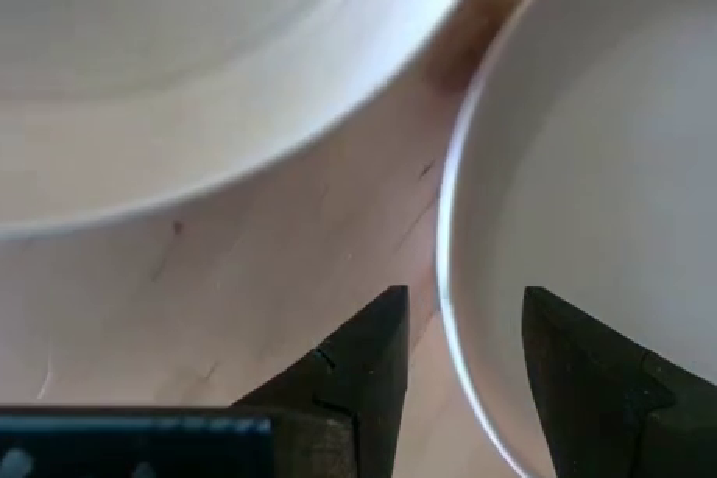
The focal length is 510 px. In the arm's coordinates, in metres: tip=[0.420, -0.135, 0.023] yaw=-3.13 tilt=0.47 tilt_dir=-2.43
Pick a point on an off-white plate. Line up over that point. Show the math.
Off-white plate: at (681, 172)
Where the gripper would land: (445, 297)
Error right in the image ~ 0.091 m
Error up in the image ~ 0.032 m
Image right, in the arm's axes = (cos(yaw), sin(yaw)) = (cos(-3.13), sin(-3.13)) = (-1.000, -0.012)
Image up, in the arm's axes = (-sin(yaw), cos(yaw)) = (0.012, -1.000)
Move = error right * image right + error up * image up = 0.091 * (-1.000, -0.012) + 0.032 * (0.012, -1.000) = (-0.091, -0.033) m
Goal = tip + move = (0.420, -0.135) + (-0.091, -0.033) = (0.329, -0.168) m
Length of the move = sqrt((-0.091)**2 + (-0.033)**2) = 0.097 m
Lined up before the move (within 0.02 m)? 0.097 >= 0.02, so no
